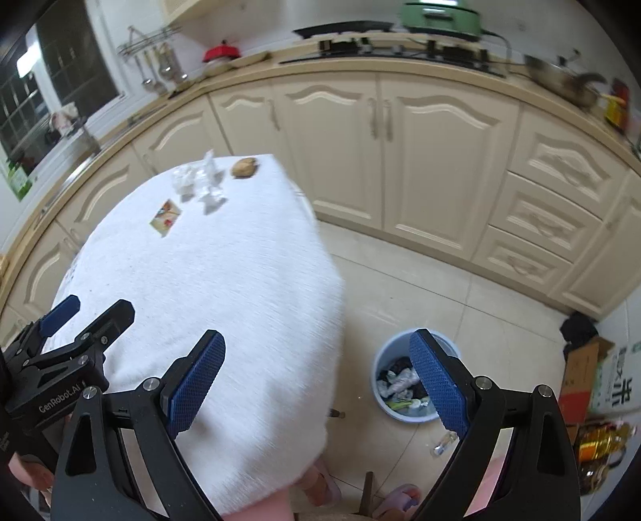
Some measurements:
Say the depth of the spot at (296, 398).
151 millimetres
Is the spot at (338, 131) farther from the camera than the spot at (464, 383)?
yes
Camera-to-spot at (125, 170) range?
692 millimetres
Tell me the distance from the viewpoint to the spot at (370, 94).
559 millimetres
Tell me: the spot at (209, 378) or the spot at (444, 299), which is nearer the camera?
the spot at (209, 378)
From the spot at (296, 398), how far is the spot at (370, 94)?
713 millimetres
